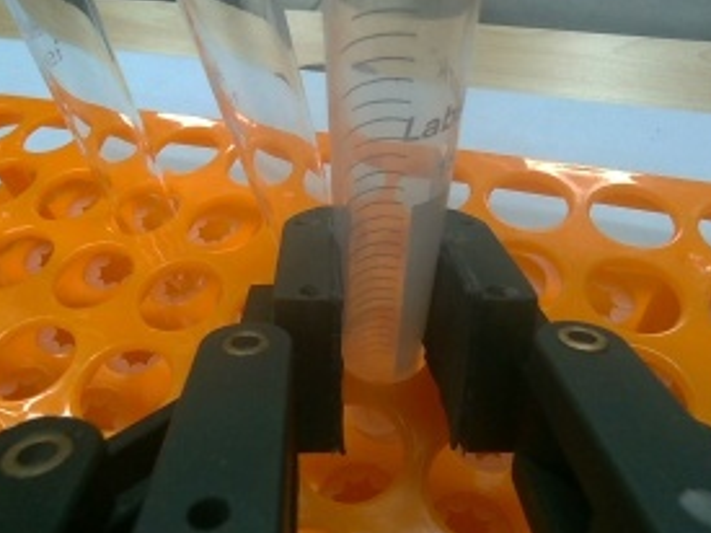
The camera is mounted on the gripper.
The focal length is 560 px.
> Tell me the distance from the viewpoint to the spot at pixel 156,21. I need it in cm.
36 centimeters
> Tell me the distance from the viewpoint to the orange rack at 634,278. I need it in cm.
12 centimeters
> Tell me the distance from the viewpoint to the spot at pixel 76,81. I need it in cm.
11 centimeters
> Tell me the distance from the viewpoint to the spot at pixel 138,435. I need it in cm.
7 centimeters
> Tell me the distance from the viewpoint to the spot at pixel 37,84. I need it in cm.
28 centimeters
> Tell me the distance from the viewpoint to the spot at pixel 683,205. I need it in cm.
13 centimeters
